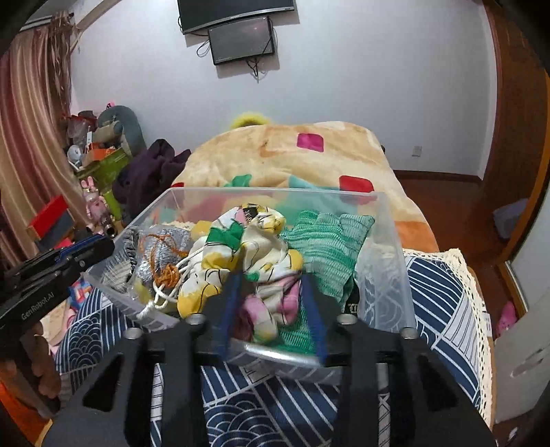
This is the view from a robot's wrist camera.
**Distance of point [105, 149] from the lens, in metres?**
1.156 metres

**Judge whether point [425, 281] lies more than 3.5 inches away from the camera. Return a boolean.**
true

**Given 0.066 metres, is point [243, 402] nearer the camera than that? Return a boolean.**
false

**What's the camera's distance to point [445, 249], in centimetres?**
91.4 centimetres

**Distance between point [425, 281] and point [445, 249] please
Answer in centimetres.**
114.0 centimetres

